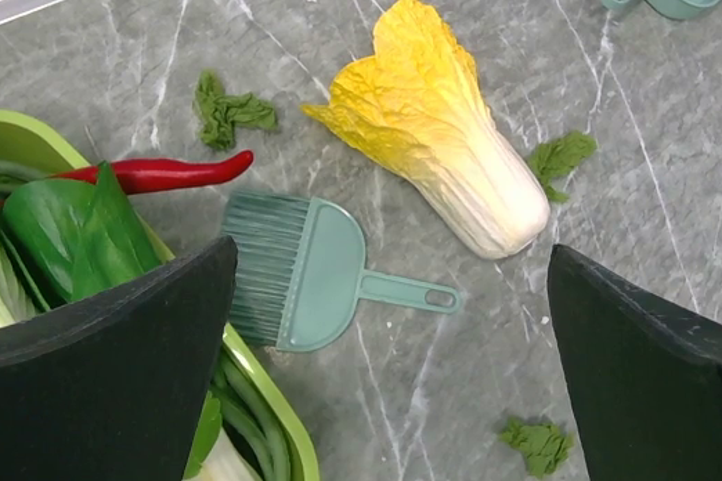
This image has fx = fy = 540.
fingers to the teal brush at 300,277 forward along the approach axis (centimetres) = 13.2
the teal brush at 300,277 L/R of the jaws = left
